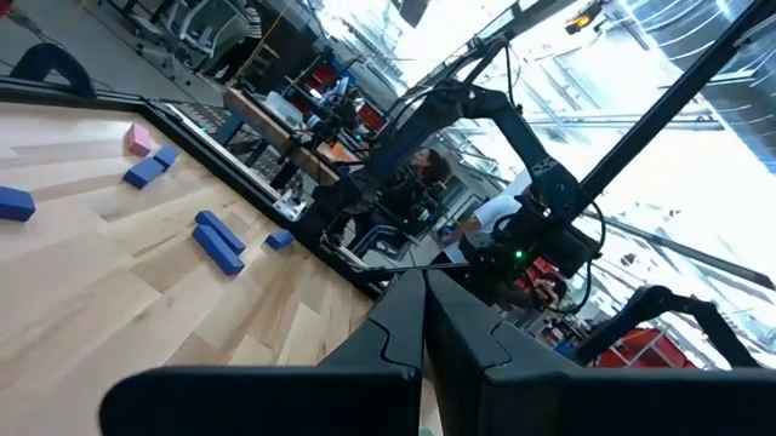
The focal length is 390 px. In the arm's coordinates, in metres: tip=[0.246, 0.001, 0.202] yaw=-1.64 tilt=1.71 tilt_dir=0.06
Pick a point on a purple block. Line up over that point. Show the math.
Purple block: at (220, 252)
Spot straight below the gripper: below the image
Gap right in the image: about -0.120 m
Gap up in the image: about 0.369 m
Image right, in the arm's axes = (cos(yaw), sin(yaw)) = (cos(-1.64), sin(-1.64)) = (-0.069, -0.998)
Image up, in the arm's axes = (-sin(yaw), cos(yaw)) = (0.998, -0.069)
Move = gap right * image right + gap up * image up = -0.120 * (-0.069, -0.998) + 0.369 * (0.998, -0.069) = (0.377, 0.094) m
New position = tip + move = (0.246, 0.001) + (0.377, 0.094) = (0.623, 0.095) m
Length of the move = sqrt(0.377^2 + 0.094^2) = 0.389 m
Already lined up (within 0.02 m)? 0.389 >= 0.02, so no
